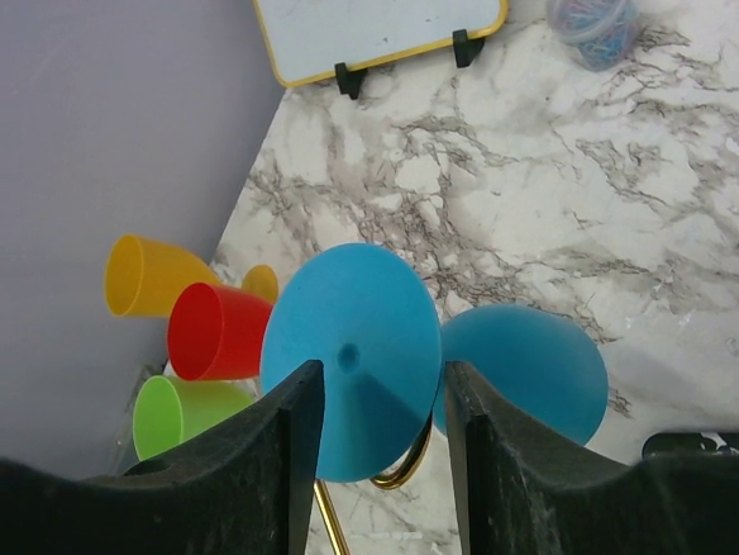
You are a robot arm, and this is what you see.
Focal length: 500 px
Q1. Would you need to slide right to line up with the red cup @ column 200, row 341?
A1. nope

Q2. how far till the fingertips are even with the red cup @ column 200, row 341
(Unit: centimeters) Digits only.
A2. 18.2

